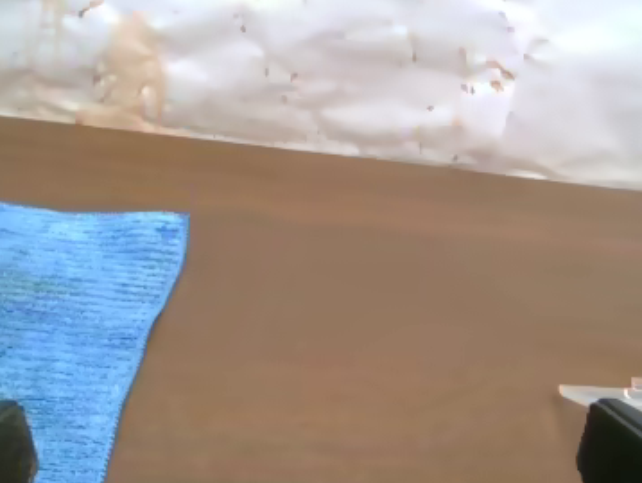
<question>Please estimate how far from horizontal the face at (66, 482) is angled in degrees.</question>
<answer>1</answer>
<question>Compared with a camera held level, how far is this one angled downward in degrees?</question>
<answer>32</answer>
